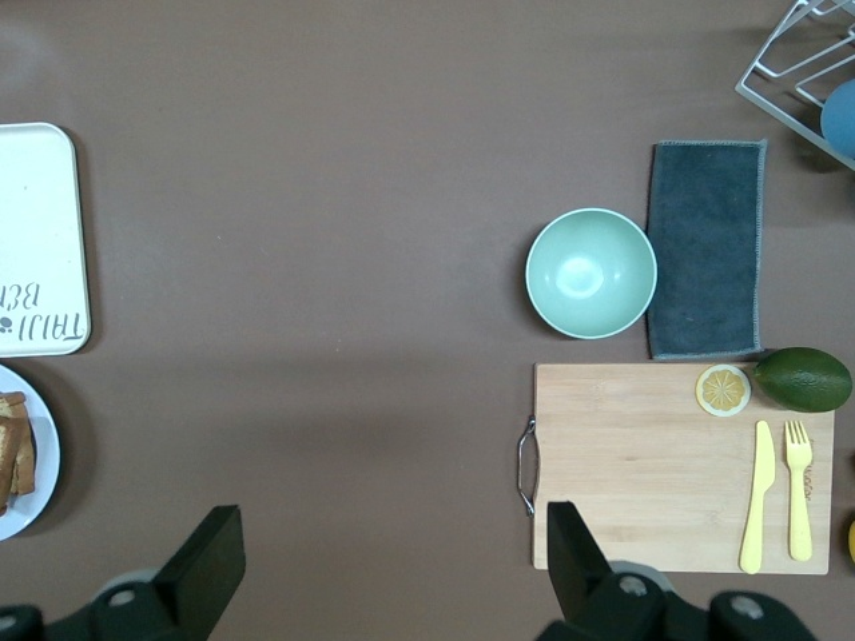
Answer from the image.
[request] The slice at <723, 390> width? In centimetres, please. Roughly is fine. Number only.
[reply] 6
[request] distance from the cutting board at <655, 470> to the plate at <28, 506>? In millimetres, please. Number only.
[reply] 709
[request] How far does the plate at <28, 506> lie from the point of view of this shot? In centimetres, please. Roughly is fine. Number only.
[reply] 58
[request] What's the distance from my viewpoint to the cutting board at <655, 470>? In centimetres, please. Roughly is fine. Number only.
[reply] 58
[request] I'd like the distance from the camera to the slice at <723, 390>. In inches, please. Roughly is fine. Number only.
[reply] 22
